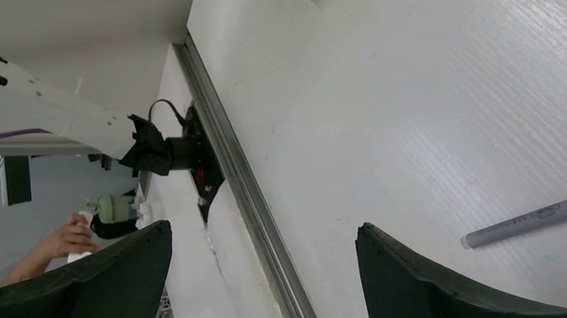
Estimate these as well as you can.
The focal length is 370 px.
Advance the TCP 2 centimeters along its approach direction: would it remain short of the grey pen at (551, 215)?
Yes
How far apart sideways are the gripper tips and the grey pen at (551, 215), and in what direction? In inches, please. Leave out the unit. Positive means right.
6.9
